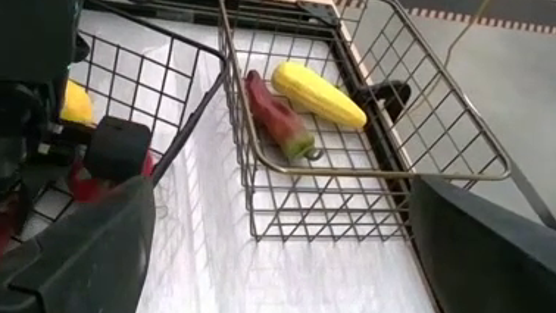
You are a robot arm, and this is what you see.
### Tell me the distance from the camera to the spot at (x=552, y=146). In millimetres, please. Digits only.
2361

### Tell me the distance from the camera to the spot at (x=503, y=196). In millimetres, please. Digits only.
2000

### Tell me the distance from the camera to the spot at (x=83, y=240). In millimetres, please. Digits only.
74

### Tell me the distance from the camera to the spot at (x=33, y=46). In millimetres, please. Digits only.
232

